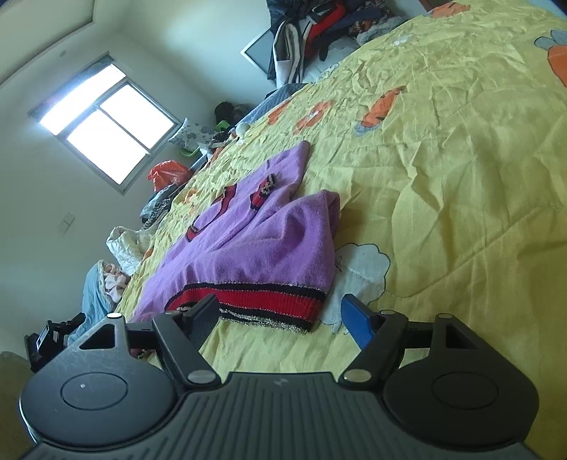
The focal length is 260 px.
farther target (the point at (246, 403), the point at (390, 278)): the point at (390, 278)
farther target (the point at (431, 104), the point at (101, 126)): the point at (101, 126)
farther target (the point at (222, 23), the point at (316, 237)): the point at (222, 23)
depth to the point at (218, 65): 2545 mm
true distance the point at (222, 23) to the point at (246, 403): 3097 mm
